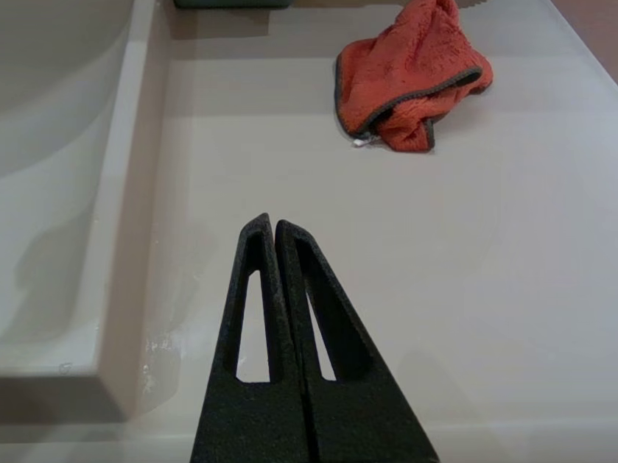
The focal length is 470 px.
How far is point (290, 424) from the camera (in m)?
0.076
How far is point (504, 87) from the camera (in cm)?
37.7
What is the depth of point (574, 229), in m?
0.296
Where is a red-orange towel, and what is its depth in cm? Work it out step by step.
Pixel: (412, 70)
Endpoints: (344, 128), (468, 42)
Size in pixels = √((468 - 344)² + (128 - 42)²) = 151 px
True size ≈ 11.0 cm
Distance from the camera = focal length × true size / size in pixels = 470 × 11.0 / 151 = 34.2 cm
